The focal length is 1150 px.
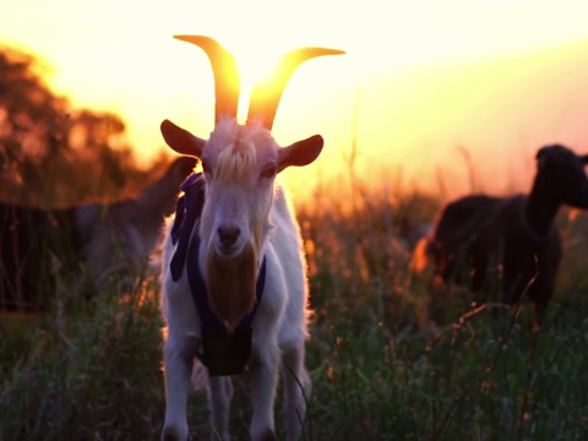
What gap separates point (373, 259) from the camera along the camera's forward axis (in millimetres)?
7753

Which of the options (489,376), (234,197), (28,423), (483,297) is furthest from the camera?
(483,297)

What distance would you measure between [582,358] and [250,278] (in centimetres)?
223

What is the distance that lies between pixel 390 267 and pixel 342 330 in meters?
1.26

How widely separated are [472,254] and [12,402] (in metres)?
4.38

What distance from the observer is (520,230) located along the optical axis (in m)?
8.14

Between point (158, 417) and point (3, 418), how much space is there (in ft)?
2.70

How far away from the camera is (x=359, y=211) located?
8718 mm

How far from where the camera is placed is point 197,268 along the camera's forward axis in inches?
174

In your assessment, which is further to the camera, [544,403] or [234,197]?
[544,403]

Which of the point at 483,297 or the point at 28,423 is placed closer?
the point at 28,423

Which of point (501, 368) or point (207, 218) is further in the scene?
point (501, 368)

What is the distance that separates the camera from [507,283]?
814cm

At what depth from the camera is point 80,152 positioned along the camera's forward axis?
12799 mm

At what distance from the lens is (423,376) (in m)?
5.35

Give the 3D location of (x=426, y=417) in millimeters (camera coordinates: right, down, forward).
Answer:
(571, 844, 4945)

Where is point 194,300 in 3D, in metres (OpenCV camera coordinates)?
(-0.39, 0.31, 4.47)

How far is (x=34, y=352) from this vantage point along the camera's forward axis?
5.37 metres

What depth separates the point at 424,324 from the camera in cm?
710

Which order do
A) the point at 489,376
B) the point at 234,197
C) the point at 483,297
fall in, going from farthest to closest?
the point at 483,297 → the point at 489,376 → the point at 234,197

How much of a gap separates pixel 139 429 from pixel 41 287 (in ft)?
4.64

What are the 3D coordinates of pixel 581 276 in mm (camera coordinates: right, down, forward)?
(2112, 410, 8467)

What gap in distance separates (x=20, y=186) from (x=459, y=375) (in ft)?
10.7
